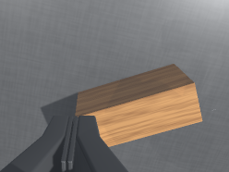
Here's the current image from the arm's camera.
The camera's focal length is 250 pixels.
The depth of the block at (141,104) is 0.208m.
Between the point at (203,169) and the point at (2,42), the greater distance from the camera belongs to the point at (203,169).
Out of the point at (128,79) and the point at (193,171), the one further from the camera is the point at (193,171).
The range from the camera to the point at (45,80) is 0.249m.
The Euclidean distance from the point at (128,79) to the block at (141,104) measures 0.048m.
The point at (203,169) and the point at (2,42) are 0.259m apart.
